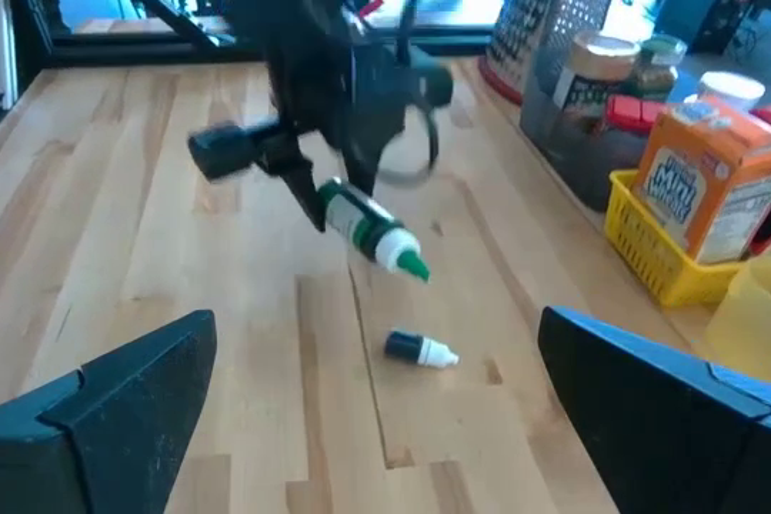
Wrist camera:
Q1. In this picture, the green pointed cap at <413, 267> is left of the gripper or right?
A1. right

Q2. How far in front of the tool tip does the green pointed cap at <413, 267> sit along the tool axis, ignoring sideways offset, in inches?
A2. 7

